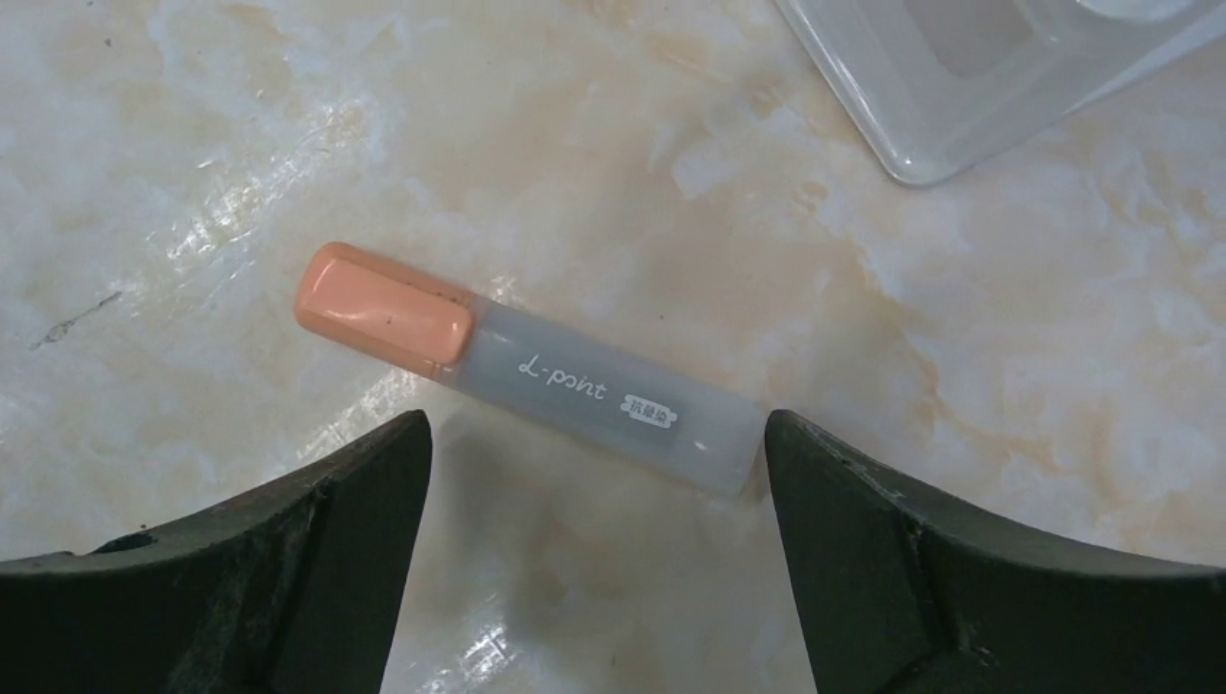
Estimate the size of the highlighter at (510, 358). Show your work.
Actual size ≈ 12.1 cm
Endpoints: (302, 277), (757, 456)
Apparent size = sqrt((757 - 302)^2 + (456 - 277)^2) = 489 px
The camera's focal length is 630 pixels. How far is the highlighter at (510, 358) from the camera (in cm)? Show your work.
Distance from the camera = focal length * actual size / apparent size = 630 * 12.1 / 489 = 15.6 cm
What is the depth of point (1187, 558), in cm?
15.4
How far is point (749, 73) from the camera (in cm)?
16.9
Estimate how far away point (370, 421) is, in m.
0.160
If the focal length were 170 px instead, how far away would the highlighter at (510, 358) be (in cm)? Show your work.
Distance from the camera = focal length * actual size / apparent size = 170 * 12.1 / 489 = 4.2 cm
